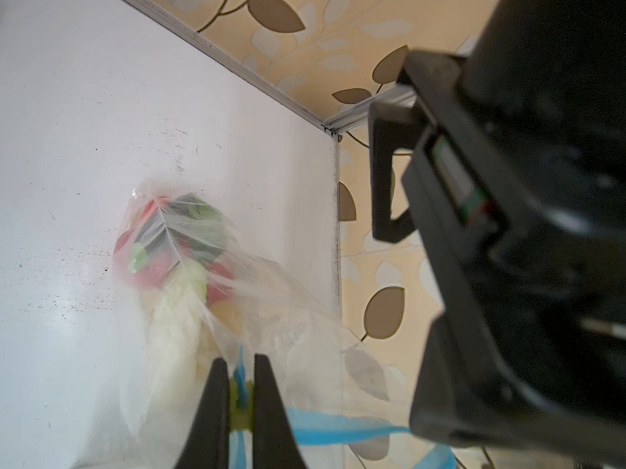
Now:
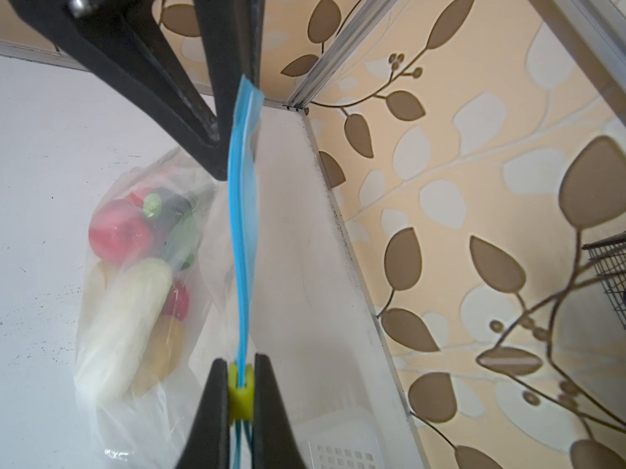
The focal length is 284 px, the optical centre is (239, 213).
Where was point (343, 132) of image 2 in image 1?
[369, 174]
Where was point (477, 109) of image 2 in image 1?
hidden
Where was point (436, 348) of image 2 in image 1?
[386, 397]
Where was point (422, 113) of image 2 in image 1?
hidden
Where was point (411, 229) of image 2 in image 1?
[402, 290]
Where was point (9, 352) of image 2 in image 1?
[22, 297]
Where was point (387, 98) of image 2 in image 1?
hidden
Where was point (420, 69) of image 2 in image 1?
hidden
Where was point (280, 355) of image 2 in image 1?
hidden
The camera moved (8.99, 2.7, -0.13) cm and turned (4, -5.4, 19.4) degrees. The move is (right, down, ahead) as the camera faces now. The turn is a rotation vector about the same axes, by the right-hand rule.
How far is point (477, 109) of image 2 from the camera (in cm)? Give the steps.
Same point in image 1: hidden, so can't triangulate
Depth by eye ≈ 43.2 cm
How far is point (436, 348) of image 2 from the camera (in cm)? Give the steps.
Same point in image 1: (386, 397)
Lens distortion: small, but non-square pixels can throw off triangulation
Depth by eye ≈ 48.9 cm
